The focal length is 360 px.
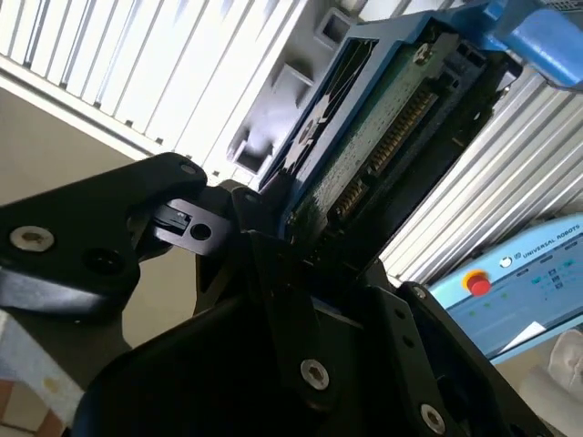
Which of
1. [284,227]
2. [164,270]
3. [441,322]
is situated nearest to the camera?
[441,322]

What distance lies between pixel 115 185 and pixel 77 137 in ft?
4.677

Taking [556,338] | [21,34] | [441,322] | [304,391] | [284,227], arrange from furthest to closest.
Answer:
[556,338]
[21,34]
[284,227]
[441,322]
[304,391]

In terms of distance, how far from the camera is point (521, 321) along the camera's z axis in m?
0.571

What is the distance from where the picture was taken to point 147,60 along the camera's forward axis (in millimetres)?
415

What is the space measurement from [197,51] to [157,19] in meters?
0.052

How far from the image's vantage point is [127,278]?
0.069 meters

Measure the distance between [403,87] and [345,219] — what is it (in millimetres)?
42

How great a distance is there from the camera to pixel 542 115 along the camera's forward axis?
0.439 meters

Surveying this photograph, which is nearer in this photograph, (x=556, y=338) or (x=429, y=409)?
(x=429, y=409)

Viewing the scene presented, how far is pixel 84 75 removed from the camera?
0.423 metres

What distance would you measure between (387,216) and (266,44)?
1.182 feet

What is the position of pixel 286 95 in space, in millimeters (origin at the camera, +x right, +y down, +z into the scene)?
(-4, -141, 419)

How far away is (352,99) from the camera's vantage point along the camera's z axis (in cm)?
12.7

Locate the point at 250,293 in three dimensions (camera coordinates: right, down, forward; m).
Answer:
(-0.009, 0.018, 0.085)

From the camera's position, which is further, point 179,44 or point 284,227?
point 179,44

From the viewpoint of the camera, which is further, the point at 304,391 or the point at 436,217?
the point at 436,217

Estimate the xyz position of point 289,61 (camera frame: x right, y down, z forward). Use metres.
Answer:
(-0.001, -0.175, 0.405)

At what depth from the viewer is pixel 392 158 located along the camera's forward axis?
102mm

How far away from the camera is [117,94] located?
43.5cm

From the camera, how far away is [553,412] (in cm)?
91.3

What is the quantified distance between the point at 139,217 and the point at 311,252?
0.051m

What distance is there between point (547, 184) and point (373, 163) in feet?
1.643
